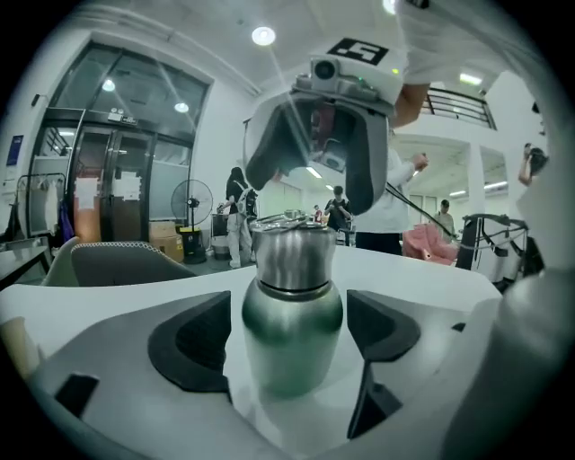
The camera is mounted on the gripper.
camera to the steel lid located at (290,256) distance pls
0.06 m, roughly.
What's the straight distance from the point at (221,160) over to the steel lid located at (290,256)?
It comes to 3.63 m.
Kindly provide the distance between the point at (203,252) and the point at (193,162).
It comes to 1.94 m.
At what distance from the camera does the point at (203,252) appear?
I'd estimate 2.31 m.
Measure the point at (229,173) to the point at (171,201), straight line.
Just about 1.51 m.
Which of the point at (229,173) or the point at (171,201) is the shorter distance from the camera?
That's the point at (171,201).
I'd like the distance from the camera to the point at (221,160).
About 2.86 m.
